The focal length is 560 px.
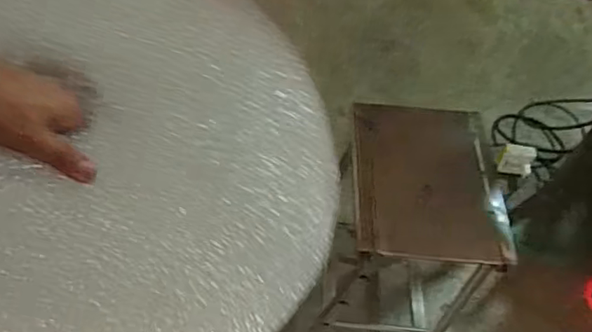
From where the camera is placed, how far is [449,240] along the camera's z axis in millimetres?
1163

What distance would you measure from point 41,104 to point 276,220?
223mm

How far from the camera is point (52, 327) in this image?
14.90 inches

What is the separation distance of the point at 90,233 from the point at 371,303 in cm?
130.0

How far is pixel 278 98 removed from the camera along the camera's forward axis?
590 millimetres

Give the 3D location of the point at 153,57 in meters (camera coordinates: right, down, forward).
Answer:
(-0.146, -0.110, 0.561)

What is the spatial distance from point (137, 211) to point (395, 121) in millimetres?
842

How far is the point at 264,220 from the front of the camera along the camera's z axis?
0.499 m

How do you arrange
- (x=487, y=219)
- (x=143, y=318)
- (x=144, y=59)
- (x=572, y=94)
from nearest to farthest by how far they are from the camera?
1. (x=143, y=318)
2. (x=144, y=59)
3. (x=487, y=219)
4. (x=572, y=94)

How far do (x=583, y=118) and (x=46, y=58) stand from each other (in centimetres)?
196.9

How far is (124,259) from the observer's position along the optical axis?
42.6 cm

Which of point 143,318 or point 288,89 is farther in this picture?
point 288,89

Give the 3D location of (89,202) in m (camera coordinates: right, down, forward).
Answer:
(-0.169, 0.030, 0.438)

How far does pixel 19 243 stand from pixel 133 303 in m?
0.098

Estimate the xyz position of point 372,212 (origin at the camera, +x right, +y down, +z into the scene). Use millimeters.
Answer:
(159, 103, 1215)

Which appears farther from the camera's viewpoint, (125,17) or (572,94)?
(572,94)

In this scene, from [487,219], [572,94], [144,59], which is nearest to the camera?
[144,59]

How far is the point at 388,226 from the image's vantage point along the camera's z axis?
1.208 m

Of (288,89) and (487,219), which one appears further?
(487,219)

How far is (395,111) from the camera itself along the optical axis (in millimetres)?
1229

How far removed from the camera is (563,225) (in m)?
1.850

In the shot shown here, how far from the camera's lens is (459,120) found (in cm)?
124.4

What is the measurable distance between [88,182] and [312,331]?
108.5cm
